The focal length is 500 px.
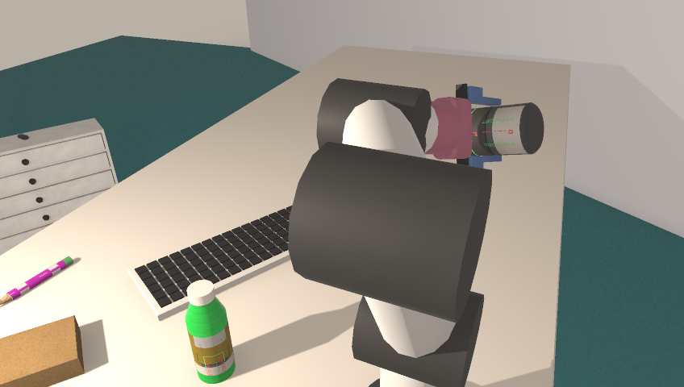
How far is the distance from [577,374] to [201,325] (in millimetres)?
1510

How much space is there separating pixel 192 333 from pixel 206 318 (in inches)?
1.09

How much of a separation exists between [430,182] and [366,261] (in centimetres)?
5.5

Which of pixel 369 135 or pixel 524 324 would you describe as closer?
pixel 369 135

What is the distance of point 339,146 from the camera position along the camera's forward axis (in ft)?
1.008

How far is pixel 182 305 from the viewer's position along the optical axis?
723 millimetres

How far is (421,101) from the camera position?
1.683 ft

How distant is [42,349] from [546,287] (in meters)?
0.706

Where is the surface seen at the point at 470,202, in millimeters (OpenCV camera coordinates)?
(67, 5, 257)

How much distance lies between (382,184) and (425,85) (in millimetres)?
1401

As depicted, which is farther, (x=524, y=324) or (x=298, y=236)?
(x=524, y=324)

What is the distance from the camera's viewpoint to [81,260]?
0.834m

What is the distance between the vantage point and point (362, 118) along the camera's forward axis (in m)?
0.452

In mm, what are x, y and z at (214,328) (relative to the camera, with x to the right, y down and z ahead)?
(-148, 156, 573)

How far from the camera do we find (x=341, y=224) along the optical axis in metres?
0.274

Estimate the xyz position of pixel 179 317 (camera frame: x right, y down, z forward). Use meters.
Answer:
(-0.234, 0.178, 0.716)

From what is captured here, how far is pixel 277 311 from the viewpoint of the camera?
723 millimetres

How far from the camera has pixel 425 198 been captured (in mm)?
264

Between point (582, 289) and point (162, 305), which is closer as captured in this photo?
point (162, 305)

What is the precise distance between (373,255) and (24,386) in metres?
0.554

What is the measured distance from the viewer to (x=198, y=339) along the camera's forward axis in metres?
0.576

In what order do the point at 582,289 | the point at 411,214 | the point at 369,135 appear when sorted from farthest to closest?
the point at 582,289, the point at 369,135, the point at 411,214

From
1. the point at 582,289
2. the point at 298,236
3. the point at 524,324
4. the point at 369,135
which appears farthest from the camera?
the point at 582,289
